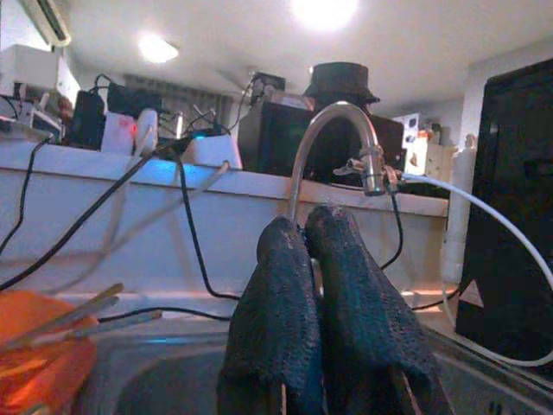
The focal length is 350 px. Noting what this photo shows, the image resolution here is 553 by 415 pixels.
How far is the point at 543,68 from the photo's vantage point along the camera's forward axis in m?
0.469

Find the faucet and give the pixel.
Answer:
(372,171)

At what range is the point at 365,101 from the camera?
2.413 ft

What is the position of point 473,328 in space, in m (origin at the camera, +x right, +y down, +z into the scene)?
(0.317, 0.186, 0.559)

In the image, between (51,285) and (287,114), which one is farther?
(287,114)

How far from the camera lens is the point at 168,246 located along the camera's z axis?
509 millimetres

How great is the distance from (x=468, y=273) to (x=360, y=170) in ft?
1.094

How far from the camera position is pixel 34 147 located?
420 millimetres

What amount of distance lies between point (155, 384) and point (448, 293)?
0.513 metres

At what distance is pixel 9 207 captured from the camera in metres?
0.419

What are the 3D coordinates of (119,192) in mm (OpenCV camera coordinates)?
(-213, -27, 470)

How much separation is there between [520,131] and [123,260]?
593 millimetres

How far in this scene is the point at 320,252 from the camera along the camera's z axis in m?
0.081

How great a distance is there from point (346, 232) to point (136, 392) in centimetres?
38.0

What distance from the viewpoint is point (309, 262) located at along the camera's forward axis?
0.079 m

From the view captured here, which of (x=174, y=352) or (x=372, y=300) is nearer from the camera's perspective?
(x=372, y=300)

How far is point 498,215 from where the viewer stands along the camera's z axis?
0.397 meters

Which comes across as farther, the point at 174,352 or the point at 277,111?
the point at 277,111
